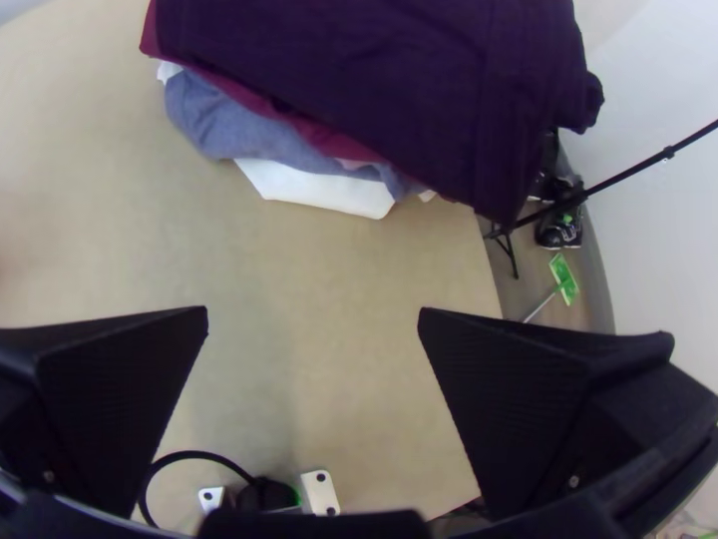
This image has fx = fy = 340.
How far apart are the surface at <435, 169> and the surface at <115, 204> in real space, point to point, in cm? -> 26.4 cm.
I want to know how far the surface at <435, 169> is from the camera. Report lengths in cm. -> 16.8 cm.
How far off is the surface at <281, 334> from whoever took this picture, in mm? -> 268 mm.
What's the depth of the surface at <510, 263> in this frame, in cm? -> 144.1 cm.
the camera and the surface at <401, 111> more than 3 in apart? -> Yes.
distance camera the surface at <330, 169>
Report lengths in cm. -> 24.9 cm.
